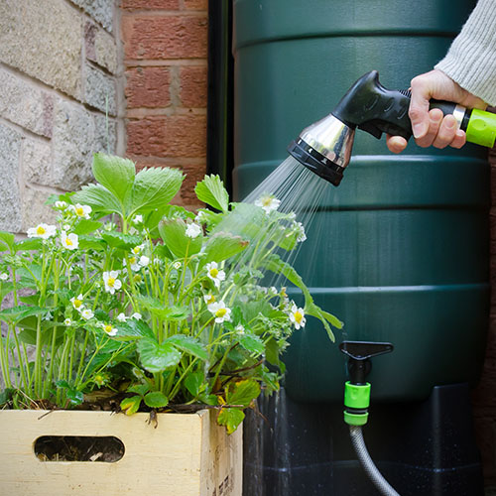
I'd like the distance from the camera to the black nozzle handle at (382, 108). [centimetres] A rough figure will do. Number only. 118
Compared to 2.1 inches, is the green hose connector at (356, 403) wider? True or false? false
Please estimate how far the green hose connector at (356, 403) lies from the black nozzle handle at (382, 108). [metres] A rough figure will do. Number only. 0.46
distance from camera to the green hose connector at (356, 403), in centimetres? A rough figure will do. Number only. 145
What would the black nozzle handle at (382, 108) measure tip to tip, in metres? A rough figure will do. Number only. 0.15
